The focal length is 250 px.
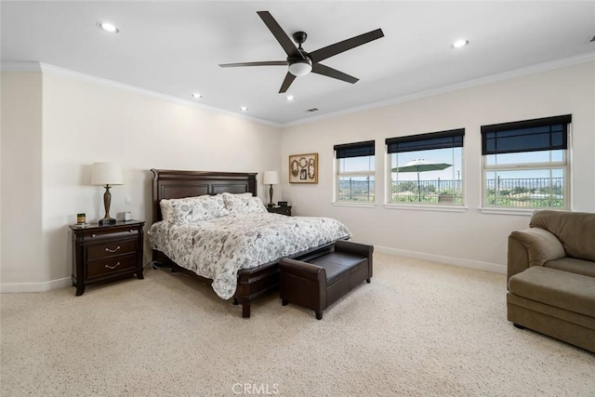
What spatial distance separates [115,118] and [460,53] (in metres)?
4.76

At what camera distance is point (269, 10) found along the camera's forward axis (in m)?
2.21

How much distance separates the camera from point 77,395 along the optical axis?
1596 millimetres

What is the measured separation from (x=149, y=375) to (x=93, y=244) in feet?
7.01

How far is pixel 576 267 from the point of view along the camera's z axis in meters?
2.43

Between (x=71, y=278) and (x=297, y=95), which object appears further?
(x=297, y=95)

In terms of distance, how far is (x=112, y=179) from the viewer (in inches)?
131

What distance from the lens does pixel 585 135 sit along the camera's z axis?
121 inches

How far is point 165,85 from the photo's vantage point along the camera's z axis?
152 inches

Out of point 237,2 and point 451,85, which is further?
point 451,85

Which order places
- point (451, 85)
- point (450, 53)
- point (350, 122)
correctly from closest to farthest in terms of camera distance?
point (450, 53), point (451, 85), point (350, 122)

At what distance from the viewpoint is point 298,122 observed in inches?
237

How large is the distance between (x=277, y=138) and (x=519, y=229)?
16.3 feet

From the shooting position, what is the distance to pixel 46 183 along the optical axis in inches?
126

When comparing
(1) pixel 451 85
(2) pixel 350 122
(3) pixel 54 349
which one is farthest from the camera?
(2) pixel 350 122

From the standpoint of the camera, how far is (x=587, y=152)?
3064mm

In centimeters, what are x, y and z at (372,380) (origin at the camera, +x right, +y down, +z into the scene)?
(51, 124, 170)

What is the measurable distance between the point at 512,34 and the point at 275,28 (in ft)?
8.32

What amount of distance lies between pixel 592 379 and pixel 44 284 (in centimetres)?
543

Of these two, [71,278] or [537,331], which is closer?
[537,331]

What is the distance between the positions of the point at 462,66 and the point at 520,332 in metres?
3.15

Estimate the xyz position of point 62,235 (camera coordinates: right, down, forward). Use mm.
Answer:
(-3127, 495, 3344)

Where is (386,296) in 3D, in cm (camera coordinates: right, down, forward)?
(105, 116, 298)
